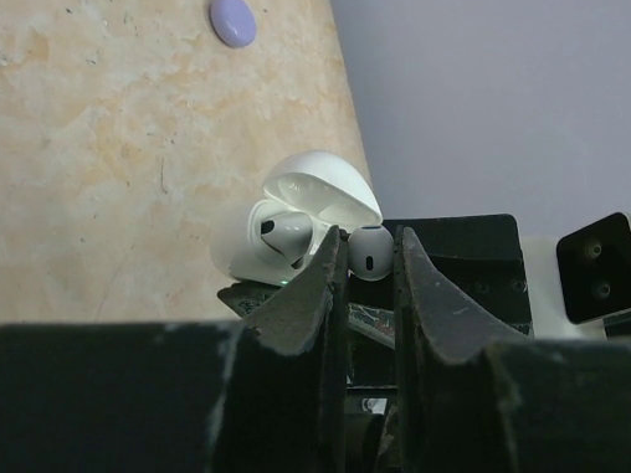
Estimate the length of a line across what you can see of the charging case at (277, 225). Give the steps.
True size ~ 5.3 cm
Opposite edges: (215, 266), (359, 173)
Apparent size = sqrt((359 - 215)**2 + (266 - 173)**2) = 171 px
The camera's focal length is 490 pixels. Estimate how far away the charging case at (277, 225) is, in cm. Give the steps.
Depth = focal length * true size / apparent size = 490 * 5.3 / 171 = 15.2 cm
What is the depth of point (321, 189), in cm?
14.9
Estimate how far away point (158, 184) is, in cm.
35.1
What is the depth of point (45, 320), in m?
0.26
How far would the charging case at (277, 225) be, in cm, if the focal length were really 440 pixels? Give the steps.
Depth = focal length * true size / apparent size = 440 * 5.3 / 171 = 13.6 cm
